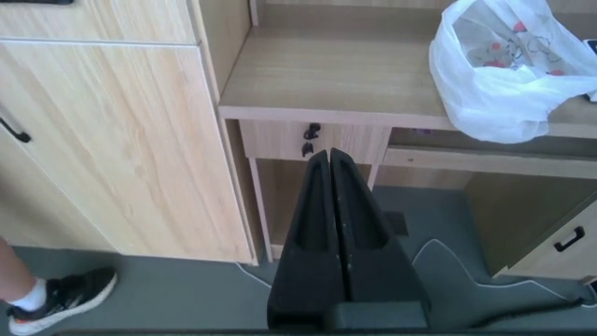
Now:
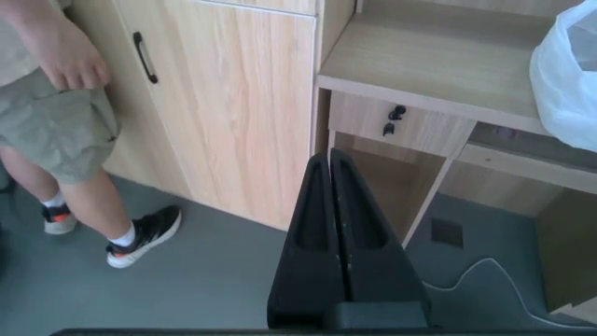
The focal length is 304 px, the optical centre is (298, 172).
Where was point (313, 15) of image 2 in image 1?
[195, 44]
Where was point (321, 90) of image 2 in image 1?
[227, 120]
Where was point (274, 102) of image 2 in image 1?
[179, 140]
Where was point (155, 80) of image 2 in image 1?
[26, 139]
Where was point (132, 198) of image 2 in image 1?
[46, 266]
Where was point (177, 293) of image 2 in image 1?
out of view
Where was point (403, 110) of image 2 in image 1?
[318, 127]
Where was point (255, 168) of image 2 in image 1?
[178, 210]
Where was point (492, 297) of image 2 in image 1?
[442, 276]
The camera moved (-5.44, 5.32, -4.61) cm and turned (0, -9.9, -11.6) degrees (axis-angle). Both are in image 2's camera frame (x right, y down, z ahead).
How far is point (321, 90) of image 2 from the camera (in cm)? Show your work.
Match in image 1: (227, 120)
Lens distortion: small
With the camera's turn undone = (227, 120) rotated by (0, 9.9, 11.6) degrees = (292, 113)
Disparity in x = 292 - 321 = -29 px
Pixels from centre = 292 - 298 = -6 px
Depth = (focal length · move right - pixels from centre · move ahead) / disparity = (304 · (-5.44) - (-6) · (-4.61)) / (-29) = (-1653.76 - 27.66) / (-29) = -1681.42 / (-29) = 58.0 cm
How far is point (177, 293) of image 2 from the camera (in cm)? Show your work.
Match in image 1: out of view, so can't triangulate
Estimated depth ≈ 92.5 cm
